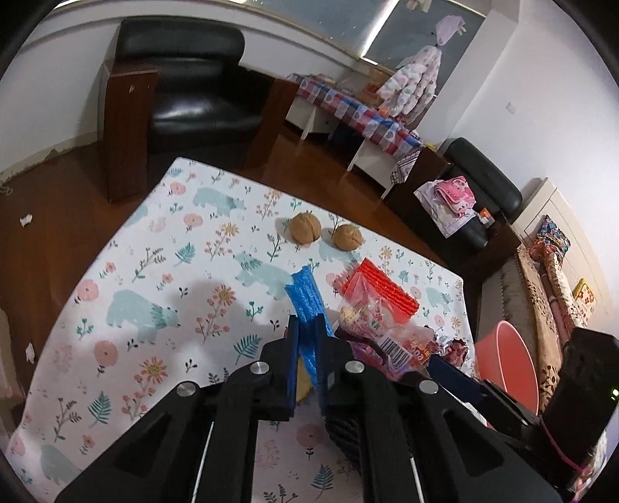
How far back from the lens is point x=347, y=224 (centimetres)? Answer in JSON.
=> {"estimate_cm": 30.0}
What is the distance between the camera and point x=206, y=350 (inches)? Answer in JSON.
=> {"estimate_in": 6.6}
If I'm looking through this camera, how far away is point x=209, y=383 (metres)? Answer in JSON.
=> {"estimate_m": 0.151}
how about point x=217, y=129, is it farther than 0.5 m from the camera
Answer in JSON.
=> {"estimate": true}
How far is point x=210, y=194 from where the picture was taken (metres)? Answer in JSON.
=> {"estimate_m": 0.272}
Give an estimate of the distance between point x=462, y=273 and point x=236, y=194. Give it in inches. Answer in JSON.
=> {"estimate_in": 63.5}
